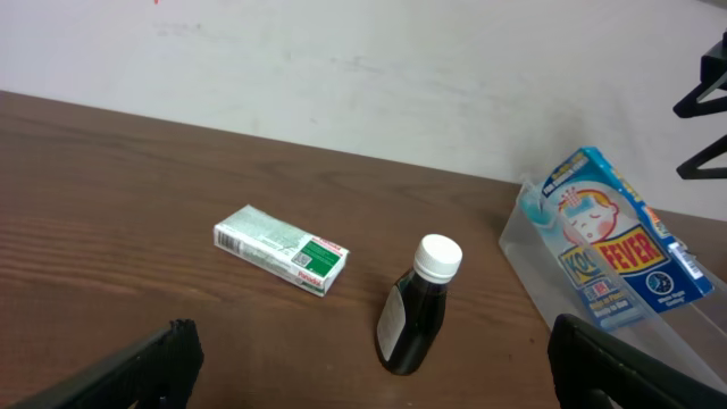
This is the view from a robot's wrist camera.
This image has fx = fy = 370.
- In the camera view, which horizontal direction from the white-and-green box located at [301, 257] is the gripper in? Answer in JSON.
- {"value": "right"}
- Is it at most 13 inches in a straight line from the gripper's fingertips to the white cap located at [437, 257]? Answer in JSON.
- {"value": true}
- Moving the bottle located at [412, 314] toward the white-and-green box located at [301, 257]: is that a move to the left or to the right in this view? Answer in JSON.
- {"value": "left"}
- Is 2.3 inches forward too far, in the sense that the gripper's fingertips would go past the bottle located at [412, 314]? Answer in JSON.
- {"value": false}
